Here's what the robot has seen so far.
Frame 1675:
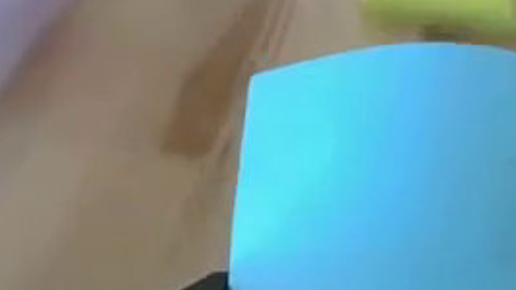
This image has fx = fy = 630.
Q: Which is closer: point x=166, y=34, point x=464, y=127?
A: point x=464, y=127
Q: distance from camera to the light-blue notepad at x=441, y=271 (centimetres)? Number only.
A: 8.2
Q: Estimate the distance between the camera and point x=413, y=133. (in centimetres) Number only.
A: 9.1
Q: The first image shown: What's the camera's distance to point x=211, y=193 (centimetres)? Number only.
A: 15.6
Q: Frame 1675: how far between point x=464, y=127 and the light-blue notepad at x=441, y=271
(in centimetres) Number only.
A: 2.2
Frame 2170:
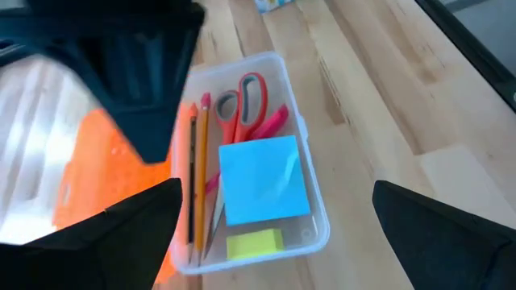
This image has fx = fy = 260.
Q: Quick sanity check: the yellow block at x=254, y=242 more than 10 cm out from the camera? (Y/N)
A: Y
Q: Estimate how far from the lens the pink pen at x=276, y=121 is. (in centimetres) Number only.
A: 27.7
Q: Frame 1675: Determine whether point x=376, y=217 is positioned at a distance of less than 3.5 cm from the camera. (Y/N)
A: N
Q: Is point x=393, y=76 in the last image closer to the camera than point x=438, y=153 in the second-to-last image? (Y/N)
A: N
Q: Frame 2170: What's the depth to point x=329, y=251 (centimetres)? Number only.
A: 22.5
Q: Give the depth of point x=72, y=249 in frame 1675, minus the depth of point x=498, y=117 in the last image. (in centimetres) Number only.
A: -8.7
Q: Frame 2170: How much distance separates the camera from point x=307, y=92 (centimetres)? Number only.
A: 30.7
